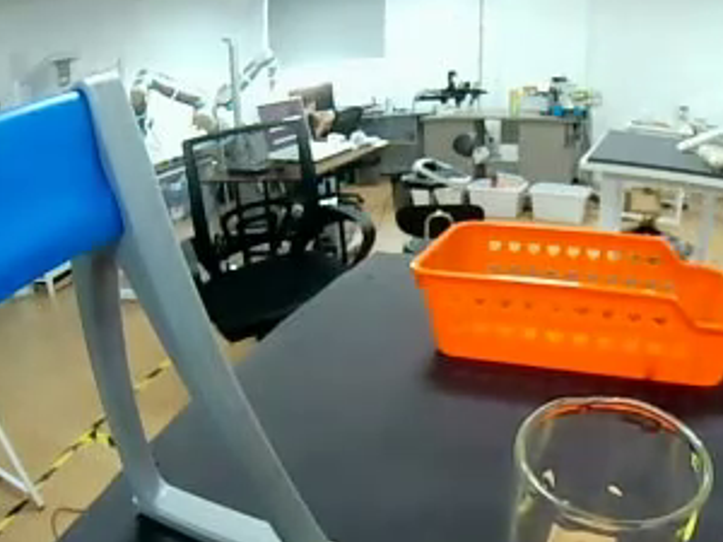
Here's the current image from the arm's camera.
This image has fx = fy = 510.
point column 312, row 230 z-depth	1.72 meters
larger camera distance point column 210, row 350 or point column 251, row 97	Point column 251, row 97
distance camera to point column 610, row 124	4.50 meters
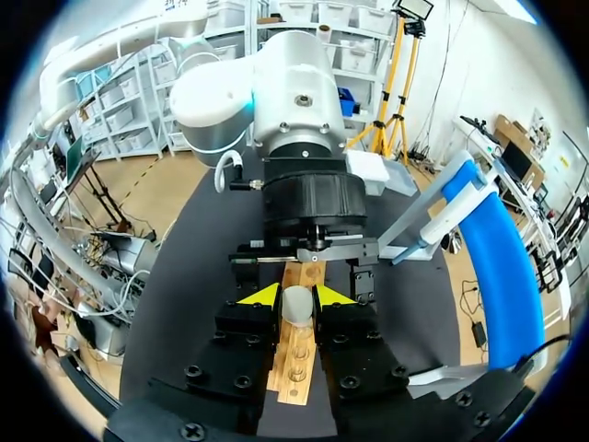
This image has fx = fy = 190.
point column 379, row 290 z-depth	0.34 meters
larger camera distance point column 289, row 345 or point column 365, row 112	Point column 365, row 112
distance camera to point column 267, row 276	0.35 meters
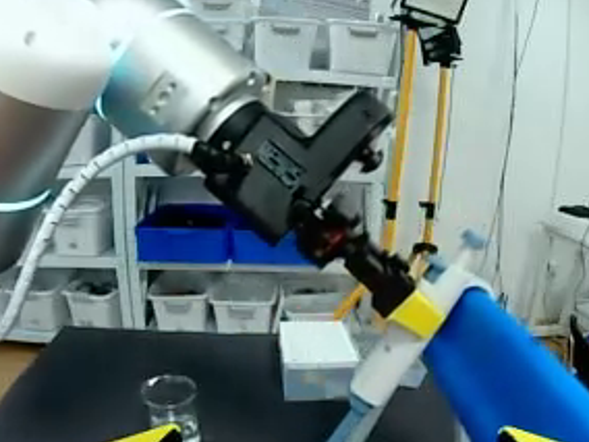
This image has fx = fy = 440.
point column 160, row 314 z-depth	1.99 meters
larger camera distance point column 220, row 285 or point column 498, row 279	Point column 498, row 279
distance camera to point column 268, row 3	2.19 meters
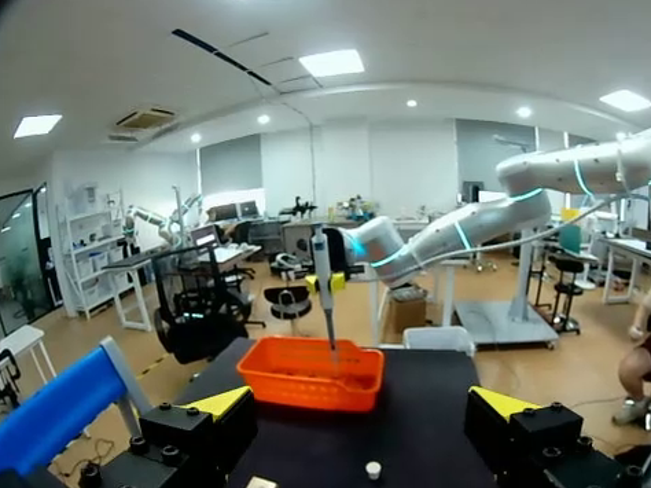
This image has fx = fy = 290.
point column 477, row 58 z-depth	2.33 meters
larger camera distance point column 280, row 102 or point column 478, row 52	Point column 280, row 102
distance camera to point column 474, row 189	4.48 meters
